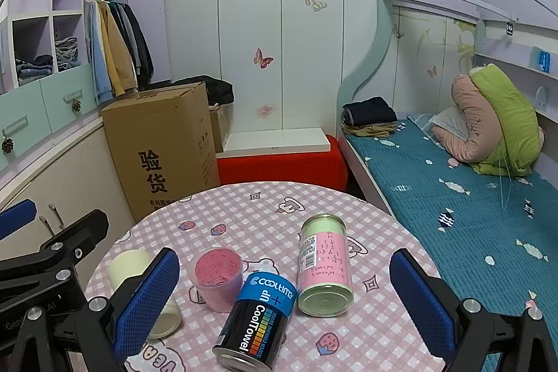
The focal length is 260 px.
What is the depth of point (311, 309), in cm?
28.7
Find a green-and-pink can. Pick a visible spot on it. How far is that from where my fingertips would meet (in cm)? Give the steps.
Where the fingertips would meet: at (284, 249), depth ≈ 12.9 cm
Green-and-pink can: at (325, 266), depth ≈ 29.0 cm
Forward = object depth - fingertip depth = 29.0 - 12.9 = 16.1 cm
Right of the fingertips ≈ 4.9 cm
Down from the fingertips ≈ 6.8 cm
Total distance = sqrt(forward^2 + right^2 + down^2) = sqrt(16.1^2 + 4.9^2 + 6.8^2) = 18.2 cm
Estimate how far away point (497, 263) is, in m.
0.61
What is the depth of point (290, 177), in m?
1.52
